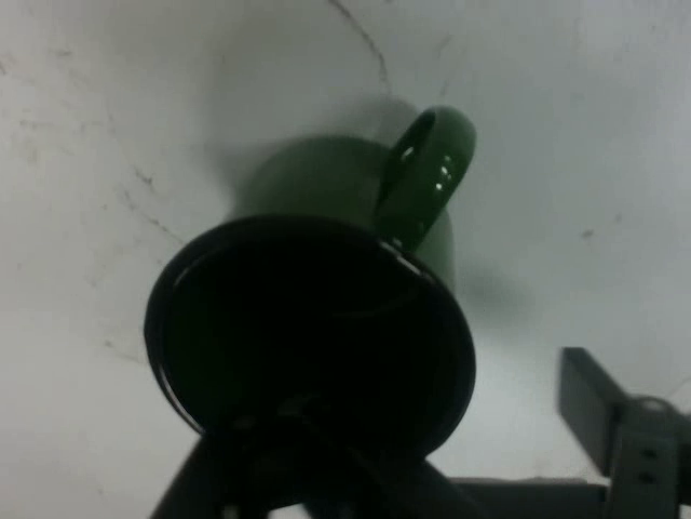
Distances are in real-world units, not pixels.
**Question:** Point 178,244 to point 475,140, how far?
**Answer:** I get 122 mm.

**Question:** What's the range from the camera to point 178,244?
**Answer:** 258 mm.

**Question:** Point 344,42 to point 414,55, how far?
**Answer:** Estimated: 22 mm.

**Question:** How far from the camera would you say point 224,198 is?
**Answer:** 244 mm from the camera.

